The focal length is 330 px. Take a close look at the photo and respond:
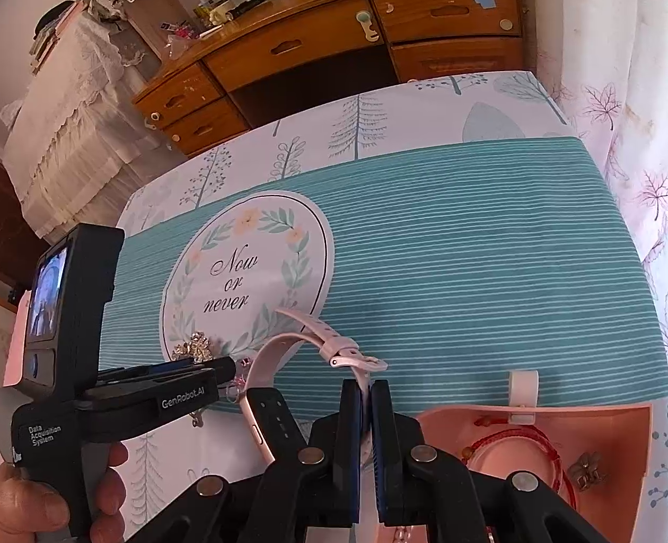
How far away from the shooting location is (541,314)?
0.567 feet

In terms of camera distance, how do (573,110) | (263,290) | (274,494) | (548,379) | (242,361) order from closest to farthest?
1. (274,494)
2. (548,379)
3. (242,361)
4. (263,290)
5. (573,110)

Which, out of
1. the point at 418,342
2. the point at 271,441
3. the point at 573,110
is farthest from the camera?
the point at 573,110

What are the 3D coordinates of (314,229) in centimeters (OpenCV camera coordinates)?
(-1.7, -3.6, 27.9)

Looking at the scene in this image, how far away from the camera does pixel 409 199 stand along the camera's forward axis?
256 mm

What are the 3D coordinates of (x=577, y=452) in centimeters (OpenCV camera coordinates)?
(13.6, 9.8, 12.2)

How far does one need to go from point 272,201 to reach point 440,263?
0.183m

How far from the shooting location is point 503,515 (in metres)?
0.053

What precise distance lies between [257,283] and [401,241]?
125 millimetres

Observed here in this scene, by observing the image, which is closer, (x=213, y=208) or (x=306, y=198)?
(x=306, y=198)

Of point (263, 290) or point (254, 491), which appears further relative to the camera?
point (263, 290)

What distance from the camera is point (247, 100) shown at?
0.890 meters

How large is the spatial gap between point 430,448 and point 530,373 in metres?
0.097

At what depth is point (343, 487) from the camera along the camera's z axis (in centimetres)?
6.6

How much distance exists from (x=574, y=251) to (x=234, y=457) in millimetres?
291

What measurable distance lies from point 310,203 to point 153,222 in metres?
0.275

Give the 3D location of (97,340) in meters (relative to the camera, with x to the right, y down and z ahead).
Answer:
(-0.111, 0.028, 0.119)

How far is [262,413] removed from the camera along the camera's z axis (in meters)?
0.139

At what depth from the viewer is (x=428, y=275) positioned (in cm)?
21.7

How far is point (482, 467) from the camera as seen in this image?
143 millimetres

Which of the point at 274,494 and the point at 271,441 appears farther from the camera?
the point at 271,441

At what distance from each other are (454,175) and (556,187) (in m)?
0.087

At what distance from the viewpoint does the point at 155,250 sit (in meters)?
0.383
